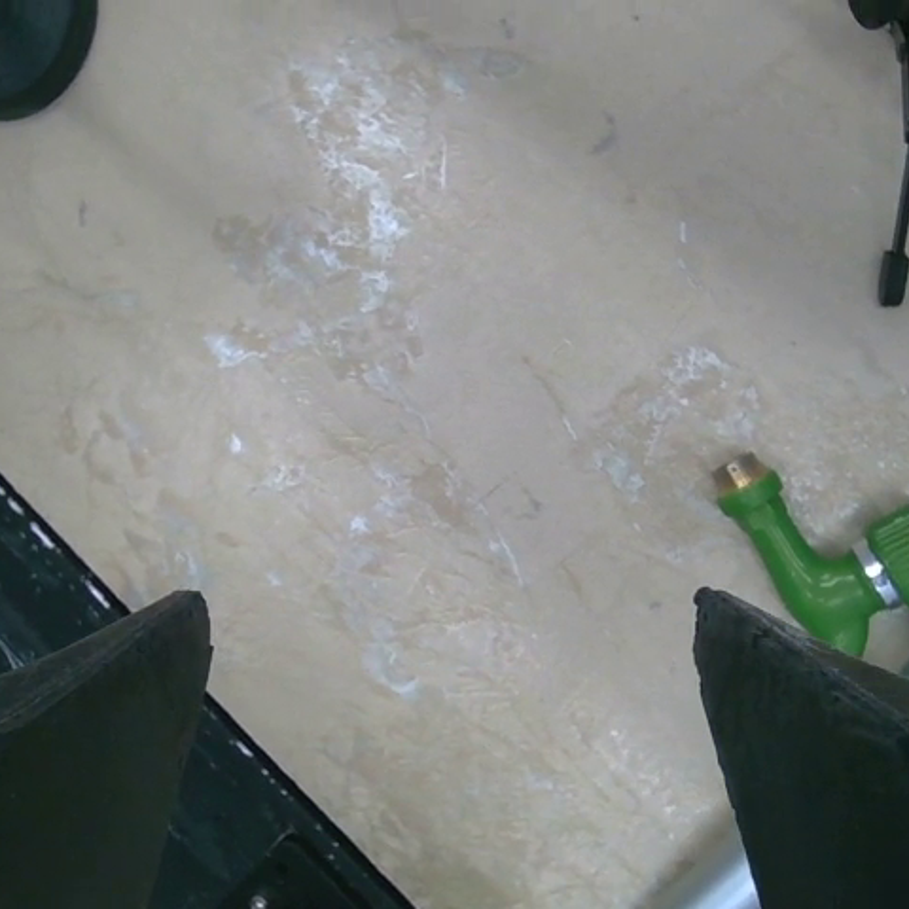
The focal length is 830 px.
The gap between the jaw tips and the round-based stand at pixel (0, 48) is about 43.5 centimeters.
